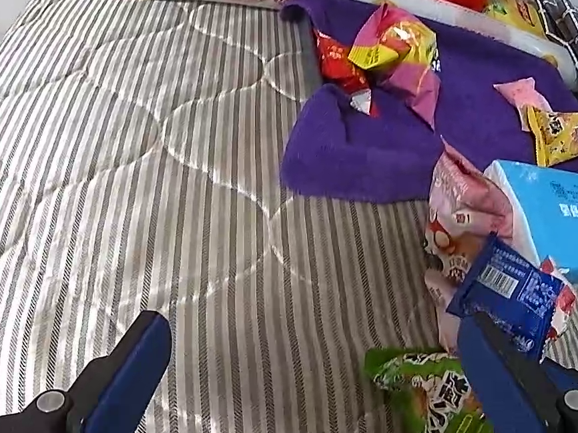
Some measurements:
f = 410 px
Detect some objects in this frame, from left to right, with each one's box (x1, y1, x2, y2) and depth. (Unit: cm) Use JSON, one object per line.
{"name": "red snack packet", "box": [314, 29, 377, 117], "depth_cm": 28.7}
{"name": "pink snack bag", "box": [348, 2, 441, 128], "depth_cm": 30.3}
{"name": "pink snack bag", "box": [424, 143, 513, 353], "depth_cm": 21.9}
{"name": "blue snack packet", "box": [447, 234, 565, 362], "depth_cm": 20.0}
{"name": "pink snack bag", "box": [494, 77, 553, 132], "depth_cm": 39.1}

